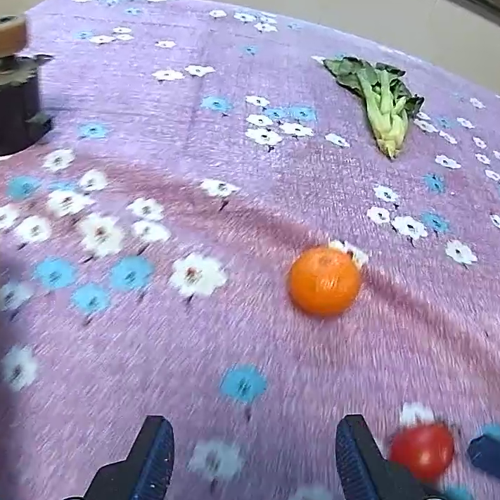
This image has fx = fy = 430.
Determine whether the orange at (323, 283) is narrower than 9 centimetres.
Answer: Yes.
